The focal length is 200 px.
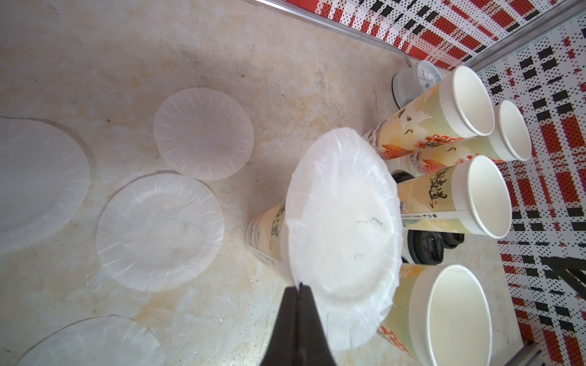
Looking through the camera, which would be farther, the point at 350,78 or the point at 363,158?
the point at 350,78

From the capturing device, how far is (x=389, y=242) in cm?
14.8

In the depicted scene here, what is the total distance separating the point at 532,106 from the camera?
0.541m

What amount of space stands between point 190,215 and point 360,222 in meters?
0.201

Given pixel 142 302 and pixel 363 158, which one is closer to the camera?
pixel 363 158

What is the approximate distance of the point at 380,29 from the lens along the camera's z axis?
507mm

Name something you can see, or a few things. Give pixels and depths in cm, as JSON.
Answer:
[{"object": "small white alarm clock", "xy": [418, 79], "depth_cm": 43.2}]

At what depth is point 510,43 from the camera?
21.88 inches

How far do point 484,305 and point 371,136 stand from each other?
0.257 m

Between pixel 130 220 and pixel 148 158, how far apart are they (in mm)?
67

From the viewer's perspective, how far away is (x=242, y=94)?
1.011 feet

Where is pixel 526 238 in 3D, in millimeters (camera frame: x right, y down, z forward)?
(623, 148, 555)

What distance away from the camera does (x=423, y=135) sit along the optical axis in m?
0.288

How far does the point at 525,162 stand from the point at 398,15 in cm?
49.9

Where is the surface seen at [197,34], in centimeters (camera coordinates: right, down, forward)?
(-14.2, -19.6, 29.4)

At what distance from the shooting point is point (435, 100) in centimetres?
26.1

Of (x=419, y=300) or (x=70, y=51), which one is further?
(x=70, y=51)

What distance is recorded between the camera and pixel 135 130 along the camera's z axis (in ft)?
0.787
